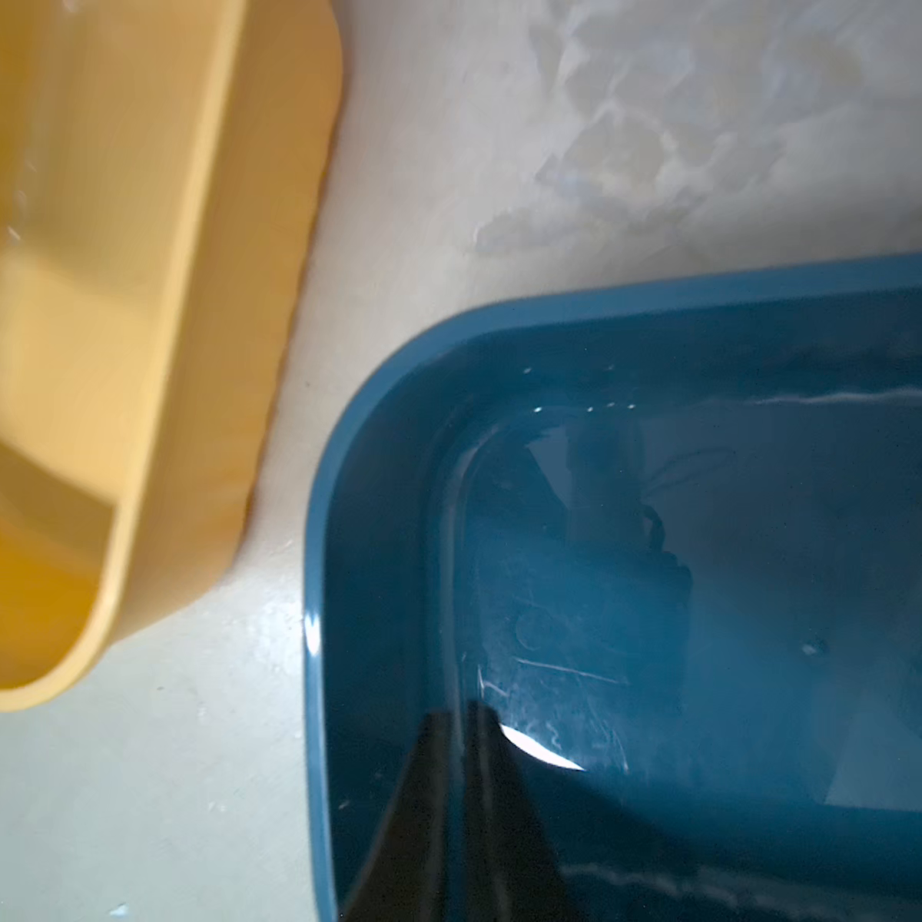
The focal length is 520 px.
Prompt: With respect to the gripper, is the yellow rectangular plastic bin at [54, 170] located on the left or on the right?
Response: left

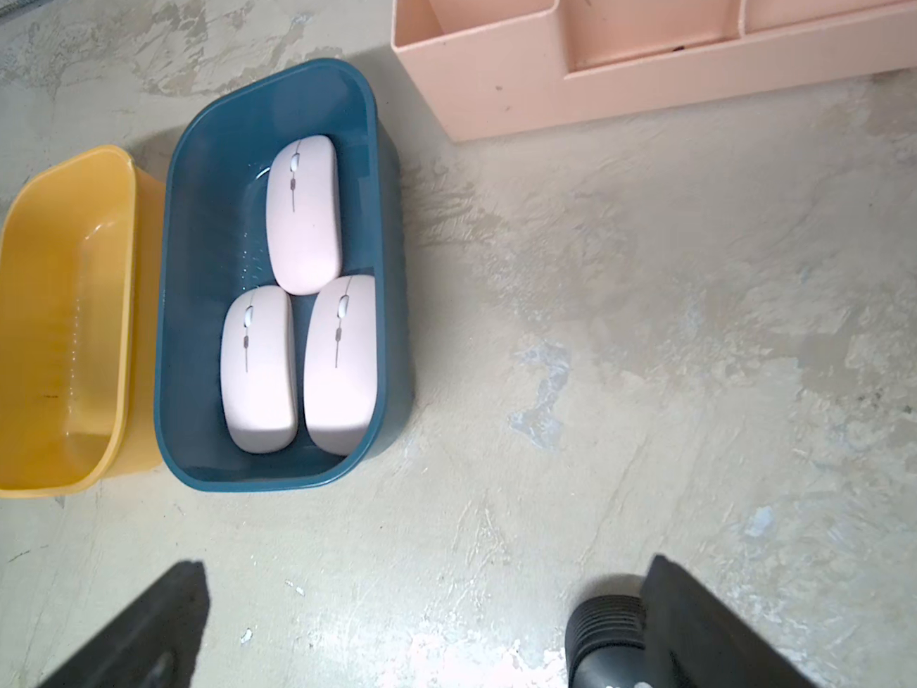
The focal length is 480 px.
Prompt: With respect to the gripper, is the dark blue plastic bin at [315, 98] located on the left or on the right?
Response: left

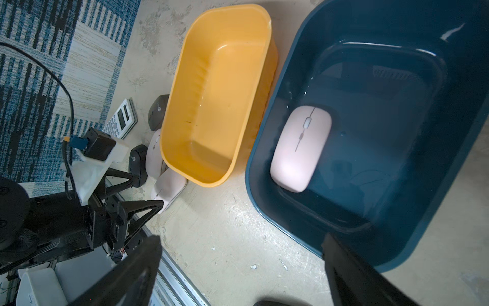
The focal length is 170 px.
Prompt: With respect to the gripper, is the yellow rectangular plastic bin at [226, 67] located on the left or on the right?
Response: left

